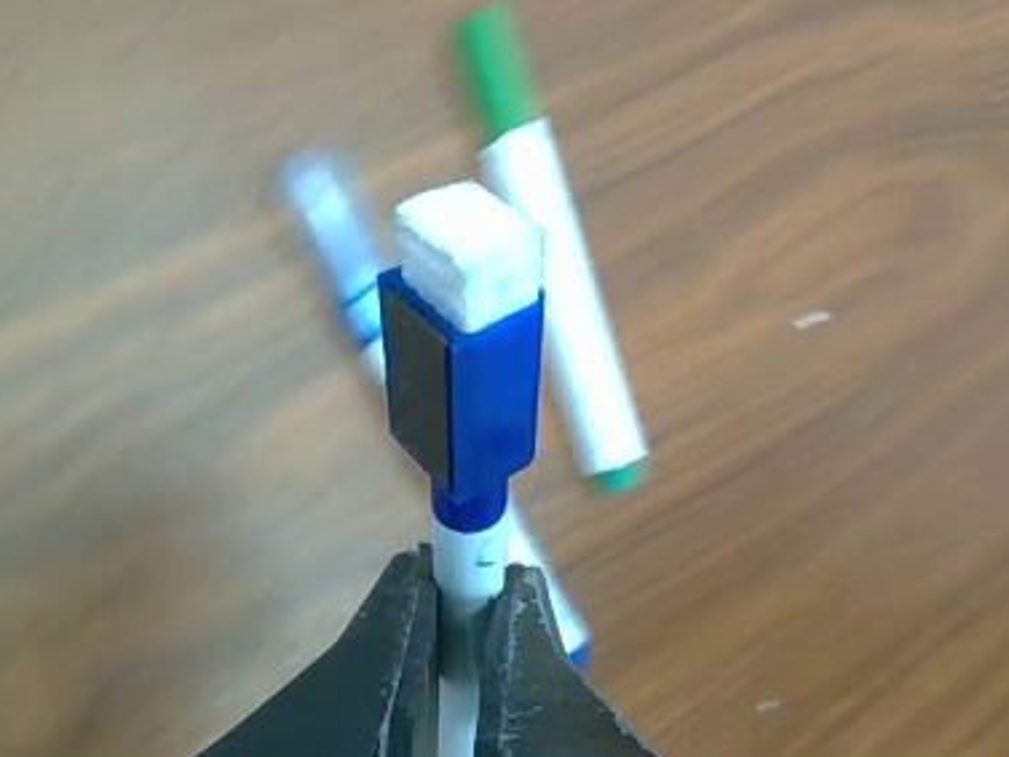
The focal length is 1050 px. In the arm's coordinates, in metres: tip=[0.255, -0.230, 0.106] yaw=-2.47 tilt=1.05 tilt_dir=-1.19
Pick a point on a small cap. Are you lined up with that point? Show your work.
Small cap: at (488, 38)
Spot straight below the gripper: (296, 579)
Gap right in the picture: about 0.040 m
Gap up in the picture: about 0.131 m
Picture right, in the arm's axes = (cos(yaw), sin(yaw)) = (cos(-2.47), sin(-2.47)) = (-0.783, -0.622)
Picture up, in the arm's axes = (-sin(yaw), cos(yaw)) = (0.622, -0.783)
Move = gap right * picture right + gap up * picture up = 0.040 * (-0.783, -0.622) + 0.131 * (0.622, -0.783) = (0.050, -0.127) m
Goal = tip + move = (0.255, -0.230) + (0.050, -0.127) = (0.305, -0.357) m
Distance to move = sqrt(0.050^2 + (-0.127)^2) = 0.136 m
Lined up (within 0.02 m)? 0.136 >= 0.02, so no
